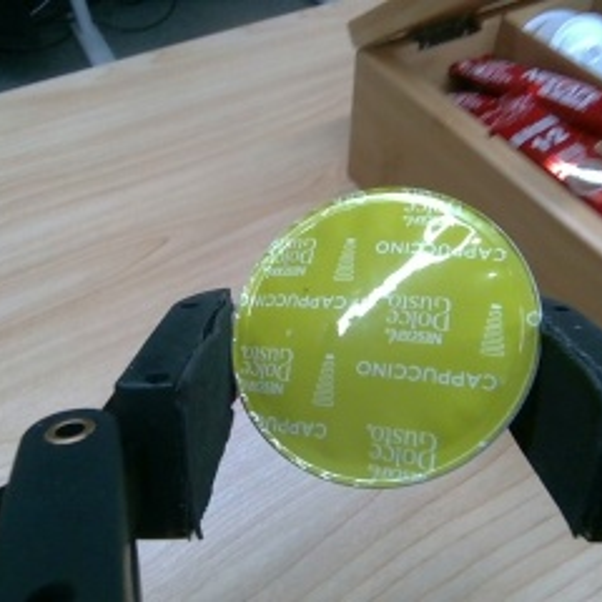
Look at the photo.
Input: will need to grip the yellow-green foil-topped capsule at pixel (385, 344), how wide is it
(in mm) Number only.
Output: 47
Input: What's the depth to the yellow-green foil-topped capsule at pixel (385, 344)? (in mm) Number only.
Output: 82
